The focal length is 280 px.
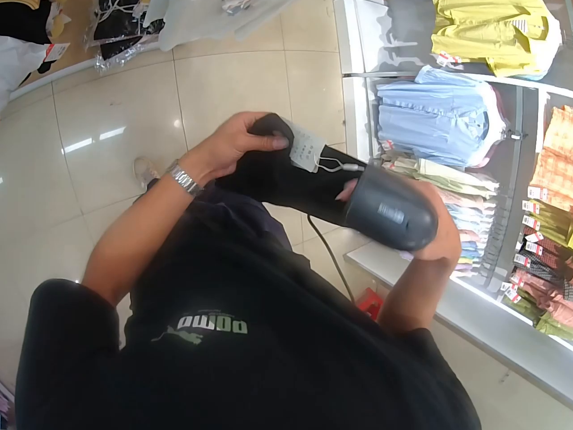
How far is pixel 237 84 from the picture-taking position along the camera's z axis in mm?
1171

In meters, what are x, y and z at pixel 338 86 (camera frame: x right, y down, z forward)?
(0.296, -0.739, 1.435)

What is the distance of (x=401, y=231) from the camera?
0.236 metres

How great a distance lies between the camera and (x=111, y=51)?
75.5 cm

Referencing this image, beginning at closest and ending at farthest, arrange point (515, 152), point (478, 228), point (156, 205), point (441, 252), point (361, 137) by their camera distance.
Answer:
point (441, 252) < point (156, 205) < point (515, 152) < point (478, 228) < point (361, 137)

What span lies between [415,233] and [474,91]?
3.515ft

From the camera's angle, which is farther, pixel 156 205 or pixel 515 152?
pixel 515 152

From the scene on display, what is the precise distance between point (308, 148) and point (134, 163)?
98.9cm

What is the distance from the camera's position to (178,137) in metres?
1.109

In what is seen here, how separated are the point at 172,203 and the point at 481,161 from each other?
1259 millimetres

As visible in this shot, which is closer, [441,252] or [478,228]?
[441,252]

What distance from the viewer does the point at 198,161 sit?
349mm

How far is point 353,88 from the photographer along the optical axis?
4.566 feet

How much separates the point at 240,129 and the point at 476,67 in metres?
1.281

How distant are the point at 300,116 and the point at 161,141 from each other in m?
0.718

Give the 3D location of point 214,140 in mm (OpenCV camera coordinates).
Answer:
(-95, -98, 345)

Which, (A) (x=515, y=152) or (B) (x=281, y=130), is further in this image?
(A) (x=515, y=152)

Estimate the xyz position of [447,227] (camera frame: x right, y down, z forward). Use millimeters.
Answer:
(179, 12, 267)

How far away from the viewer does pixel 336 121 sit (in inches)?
59.23

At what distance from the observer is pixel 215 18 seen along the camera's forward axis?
493 mm

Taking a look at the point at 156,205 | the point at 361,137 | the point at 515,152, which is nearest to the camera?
the point at 156,205

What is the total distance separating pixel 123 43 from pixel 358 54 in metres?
1.185

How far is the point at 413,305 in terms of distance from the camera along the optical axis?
0.364 metres
